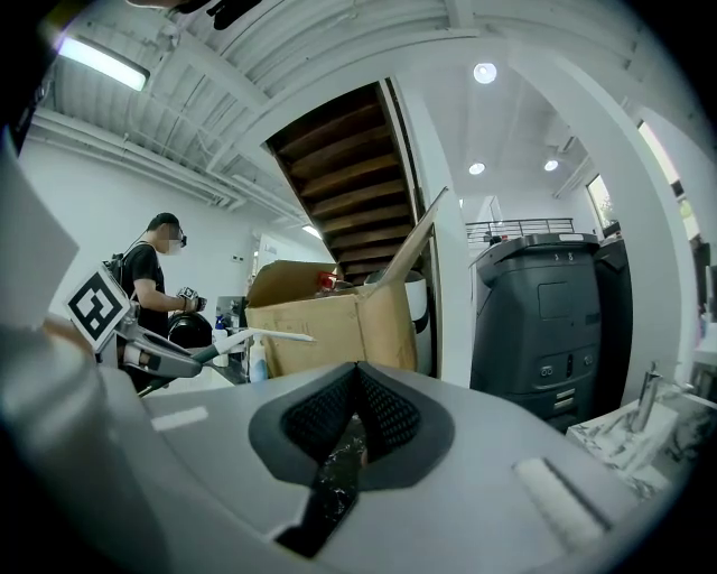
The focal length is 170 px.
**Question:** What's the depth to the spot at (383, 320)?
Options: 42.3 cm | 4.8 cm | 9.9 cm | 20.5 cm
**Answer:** 42.3 cm

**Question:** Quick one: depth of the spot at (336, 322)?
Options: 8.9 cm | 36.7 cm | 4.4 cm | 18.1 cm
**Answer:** 36.7 cm

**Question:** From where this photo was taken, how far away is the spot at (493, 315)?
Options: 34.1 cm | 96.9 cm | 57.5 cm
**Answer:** 57.5 cm

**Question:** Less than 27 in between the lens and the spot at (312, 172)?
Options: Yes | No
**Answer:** No

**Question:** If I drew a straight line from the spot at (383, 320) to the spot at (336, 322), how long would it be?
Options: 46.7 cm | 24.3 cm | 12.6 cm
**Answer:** 12.6 cm

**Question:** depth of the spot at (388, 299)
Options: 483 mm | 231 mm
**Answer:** 483 mm

